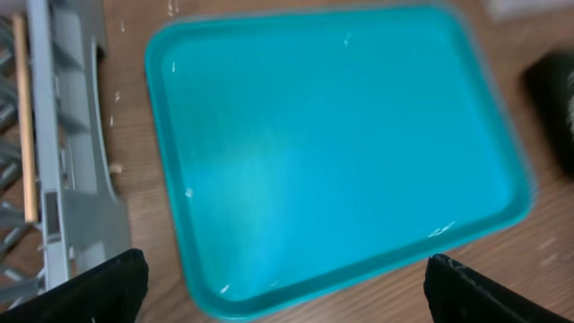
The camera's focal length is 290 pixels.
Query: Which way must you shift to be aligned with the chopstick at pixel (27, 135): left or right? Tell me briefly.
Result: Left, no doubt.
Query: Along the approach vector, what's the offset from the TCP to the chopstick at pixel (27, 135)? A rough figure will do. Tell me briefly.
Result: The chopstick at pixel (27, 135) is 144mm ahead.
